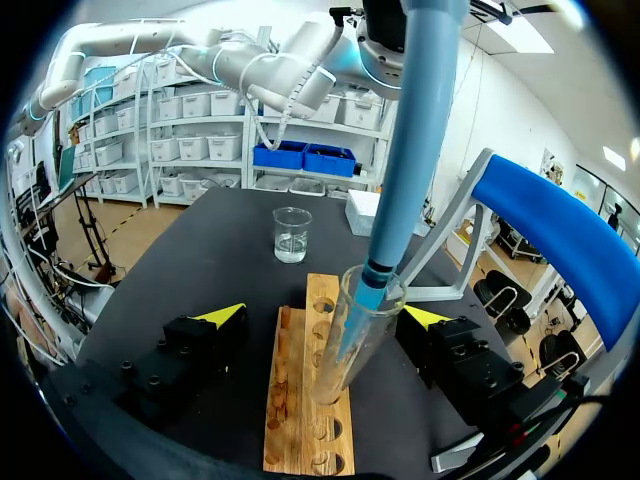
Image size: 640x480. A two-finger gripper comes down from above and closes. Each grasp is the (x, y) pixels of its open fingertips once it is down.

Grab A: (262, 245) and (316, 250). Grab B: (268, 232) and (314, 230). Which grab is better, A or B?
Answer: B

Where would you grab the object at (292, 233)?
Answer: [[266, 228], [315, 232]]

